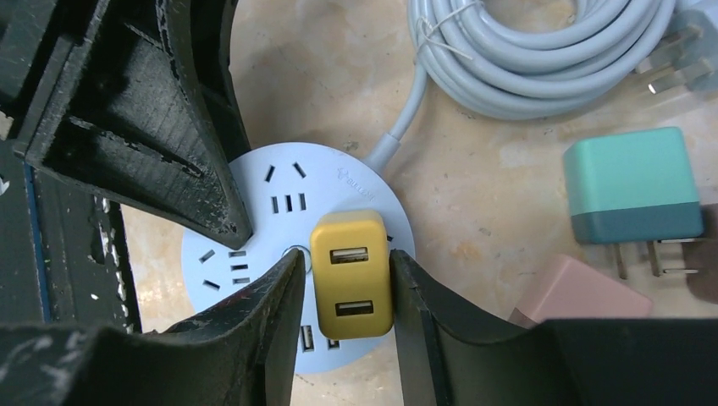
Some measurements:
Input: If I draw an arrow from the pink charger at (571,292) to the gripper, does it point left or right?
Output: left
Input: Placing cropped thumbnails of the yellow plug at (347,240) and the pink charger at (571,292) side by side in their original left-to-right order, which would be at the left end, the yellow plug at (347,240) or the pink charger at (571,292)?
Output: the yellow plug
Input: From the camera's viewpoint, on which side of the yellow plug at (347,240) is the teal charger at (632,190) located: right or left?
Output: right
